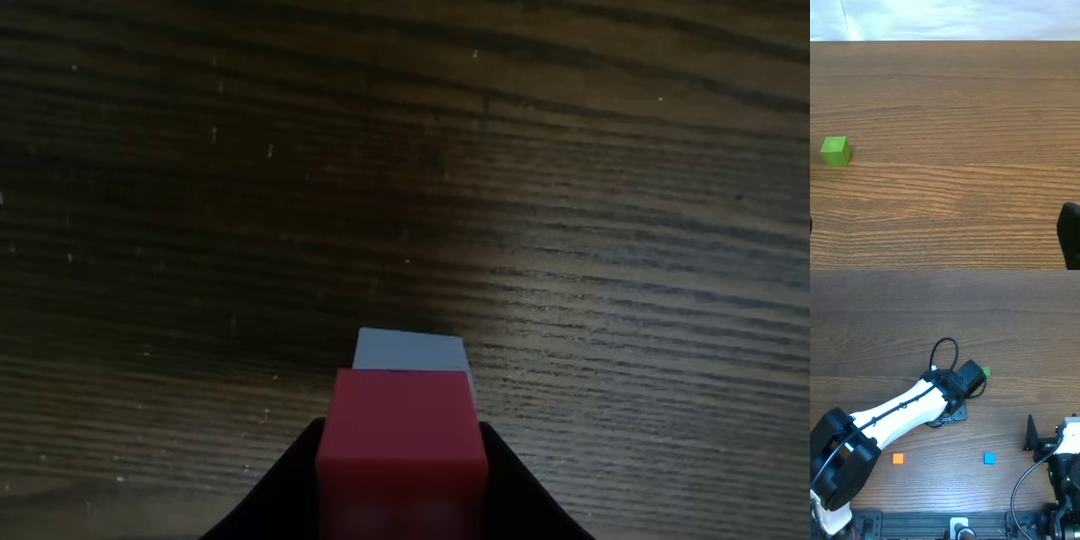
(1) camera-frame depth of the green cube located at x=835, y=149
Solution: 30.2 cm.
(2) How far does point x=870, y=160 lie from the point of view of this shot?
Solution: 32.0 cm from the camera.
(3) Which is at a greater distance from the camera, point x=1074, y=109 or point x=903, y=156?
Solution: Point x=1074, y=109, by depth.
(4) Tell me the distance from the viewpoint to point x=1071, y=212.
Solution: Point x=1071, y=212 sits about 9.2 cm away.
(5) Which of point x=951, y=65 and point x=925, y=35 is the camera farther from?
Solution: Point x=925, y=35 is further away.
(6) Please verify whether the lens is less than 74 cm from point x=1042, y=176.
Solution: yep
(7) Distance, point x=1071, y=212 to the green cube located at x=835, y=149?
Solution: Straight line: 27.7 cm.
